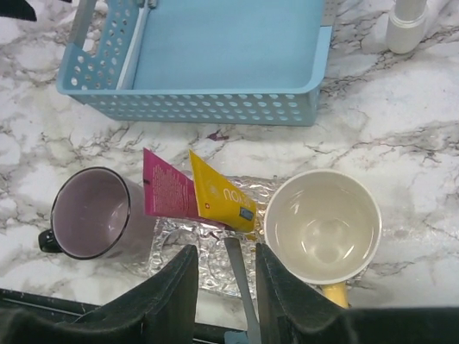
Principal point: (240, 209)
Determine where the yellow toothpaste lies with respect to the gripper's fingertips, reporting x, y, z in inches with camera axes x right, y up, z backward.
(-0.2, 0.9, -3.5)
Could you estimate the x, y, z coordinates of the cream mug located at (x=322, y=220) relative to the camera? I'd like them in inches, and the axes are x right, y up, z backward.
(3.1, -0.4, -12.8)
